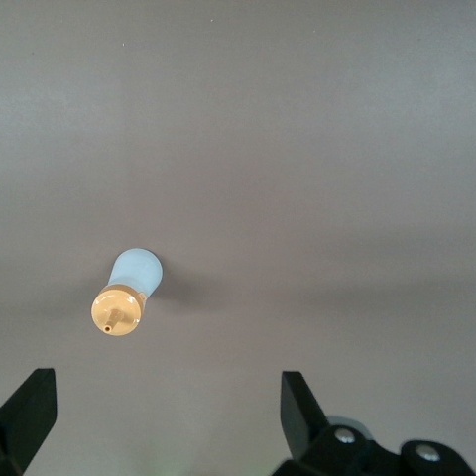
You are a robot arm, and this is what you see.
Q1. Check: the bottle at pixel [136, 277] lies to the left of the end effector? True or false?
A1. True.

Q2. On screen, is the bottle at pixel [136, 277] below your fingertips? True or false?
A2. False.

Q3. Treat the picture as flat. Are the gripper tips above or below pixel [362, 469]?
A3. Above.

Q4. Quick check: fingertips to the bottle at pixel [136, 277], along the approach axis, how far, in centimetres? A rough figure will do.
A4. 30 cm.

